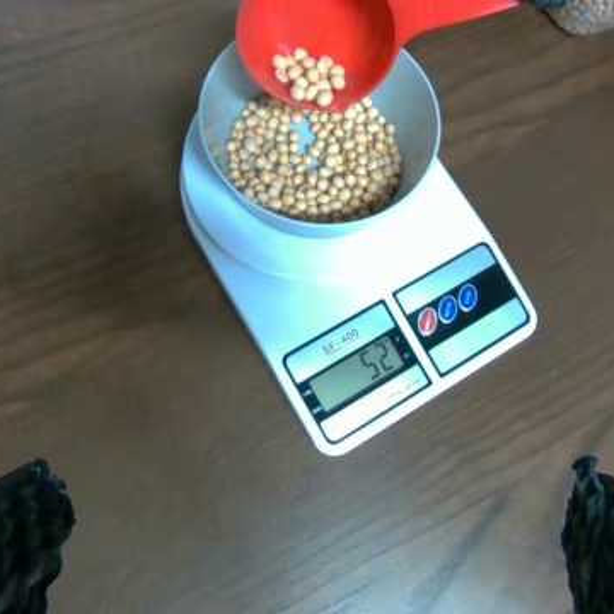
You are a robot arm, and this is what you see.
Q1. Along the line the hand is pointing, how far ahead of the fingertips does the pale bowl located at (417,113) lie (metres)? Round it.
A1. The pale bowl located at (417,113): 0.24 m.

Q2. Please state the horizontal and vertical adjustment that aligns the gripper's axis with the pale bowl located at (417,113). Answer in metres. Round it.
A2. To line the gripper up with the pale bowl located at (417,113) in its own frame, it should move 0.05 m right and 0.04 m up.

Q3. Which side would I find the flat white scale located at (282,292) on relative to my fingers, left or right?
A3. Left, judging by the image.

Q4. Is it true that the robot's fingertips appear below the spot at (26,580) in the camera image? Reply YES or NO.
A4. NO.

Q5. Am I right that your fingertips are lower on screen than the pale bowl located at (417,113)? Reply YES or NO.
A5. YES.

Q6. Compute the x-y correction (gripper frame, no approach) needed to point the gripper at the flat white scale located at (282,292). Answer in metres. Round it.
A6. It's 0.02 m left and 0.06 m down in the gripper's frame.

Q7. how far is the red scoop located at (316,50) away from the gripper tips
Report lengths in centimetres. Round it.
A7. It's 20 cm.

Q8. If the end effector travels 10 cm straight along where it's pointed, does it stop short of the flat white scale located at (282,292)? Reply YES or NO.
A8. YES

